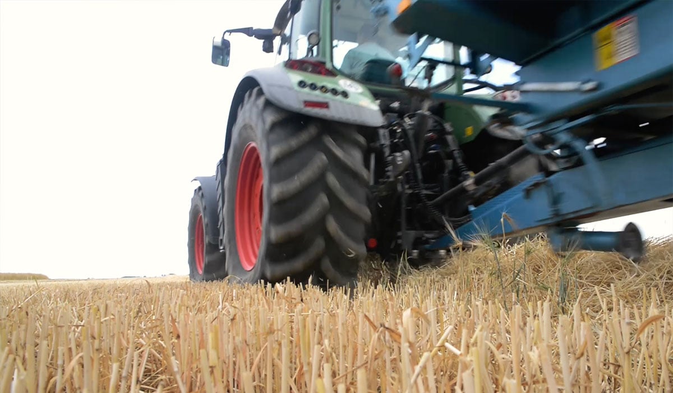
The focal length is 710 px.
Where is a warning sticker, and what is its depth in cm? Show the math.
Position in the image: (616, 42)
Edges: (596, 67), (636, 19)
Span in the image = √((636 - 596)² + (67 - 19)²) = 62 px
Physical span ≈ 36.5 cm
Distance = focal length × physical span / span in the image = 710 × 36.5 / 62 = 418.0 cm
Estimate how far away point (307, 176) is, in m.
5.322
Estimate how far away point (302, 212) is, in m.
5.325
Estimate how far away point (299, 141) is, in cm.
539.9
